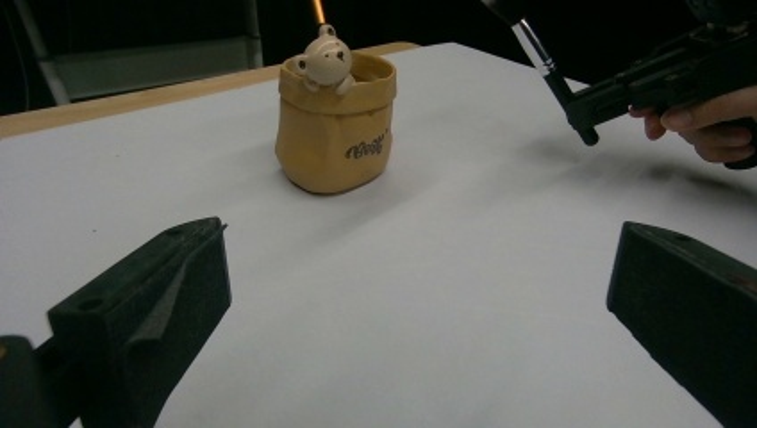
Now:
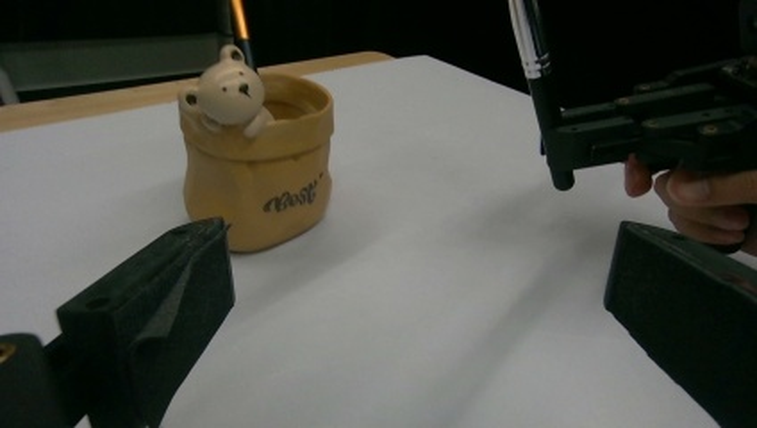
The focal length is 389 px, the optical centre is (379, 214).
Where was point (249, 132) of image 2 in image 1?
[339, 91]
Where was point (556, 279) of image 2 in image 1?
[583, 213]
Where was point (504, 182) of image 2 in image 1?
[534, 143]
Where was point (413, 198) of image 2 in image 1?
[456, 156]
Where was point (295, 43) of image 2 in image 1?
hidden
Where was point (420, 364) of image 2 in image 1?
[476, 268]
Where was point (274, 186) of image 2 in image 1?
[354, 136]
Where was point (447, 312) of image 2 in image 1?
[494, 235]
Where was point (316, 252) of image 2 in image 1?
[383, 194]
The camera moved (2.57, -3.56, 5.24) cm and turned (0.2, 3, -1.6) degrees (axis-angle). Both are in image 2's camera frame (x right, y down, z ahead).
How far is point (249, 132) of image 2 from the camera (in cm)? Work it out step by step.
Match in image 1: (339, 91)
Lens distortion: small
With the camera's turn undone = (339, 91) rotated by (-0.2, -3, 1.6) degrees = (322, 90)
Parallax in x = 322 - 249 = 73 px
Pixels from centre = 322 - 379 = -57 px
Depth = (focal length * move right - pixels from centre * move ahead) / parallax = (389 * 2.57 - (-57) * 5.24) / 73 = (999.73 - (-298.68)) / 73 = 1298.41 / 73 = 17.8 cm
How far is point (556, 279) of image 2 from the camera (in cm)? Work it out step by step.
Match in image 1: (583, 213)
Lens distortion: small
With the camera's turn undone = (583, 213) rotated by (-0.2, -3, 1.6) degrees = (558, 220)
Parallax in y = 220 - 279 = -59 px
Pixels from centre = 220 - 214 = 6 px
Depth = (focal length * move down - pixels from centre * move ahead) / parallax = (389 * (-3.56) - 6 * 5.24) / (-59) = (-1384.84 - 31.44) / (-59) = -1416.28 / (-59) = 24.0 cm
